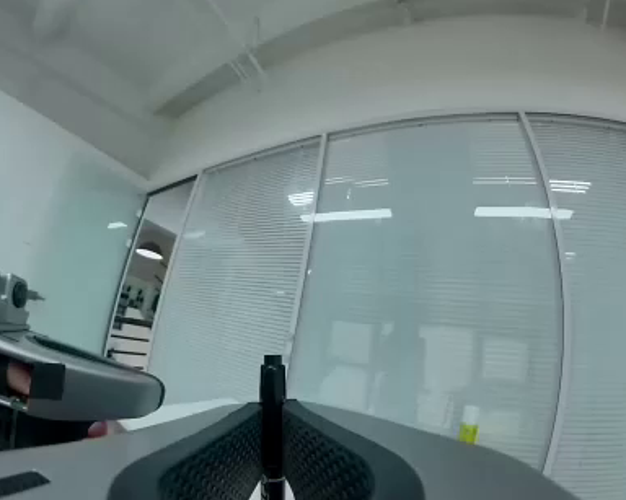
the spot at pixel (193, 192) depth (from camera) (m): 1.80
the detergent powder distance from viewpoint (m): Detergent powder not visible.
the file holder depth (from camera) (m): No file holder in view.
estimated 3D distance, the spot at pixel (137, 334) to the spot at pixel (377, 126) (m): 2.69
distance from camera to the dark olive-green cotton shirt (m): Can't see any dark olive-green cotton shirt.
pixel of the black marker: (273, 473)
